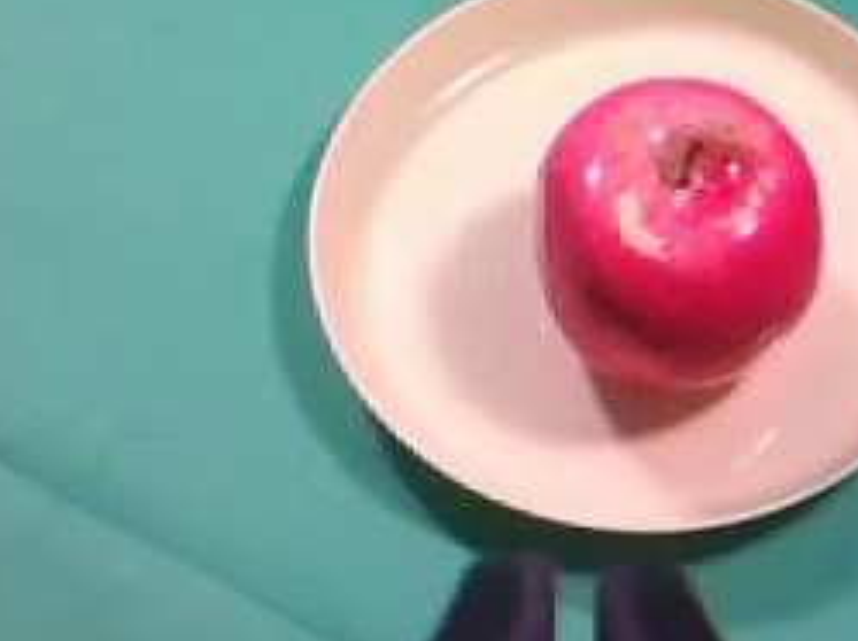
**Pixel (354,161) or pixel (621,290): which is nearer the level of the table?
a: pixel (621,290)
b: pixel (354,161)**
b: pixel (354,161)

